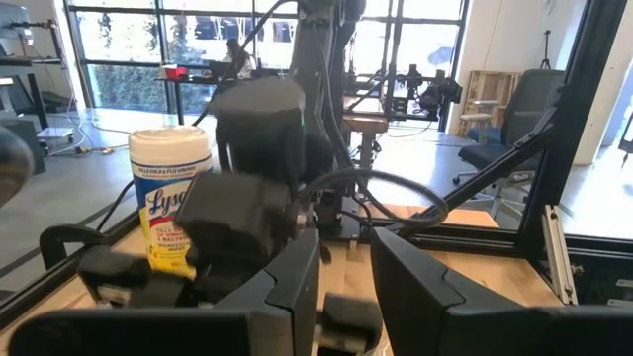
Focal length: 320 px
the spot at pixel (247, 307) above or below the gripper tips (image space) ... below
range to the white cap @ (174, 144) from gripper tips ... 37.4cm
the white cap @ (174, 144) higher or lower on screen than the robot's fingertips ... higher
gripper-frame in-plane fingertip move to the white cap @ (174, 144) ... 20.0cm left / 4.3cm down
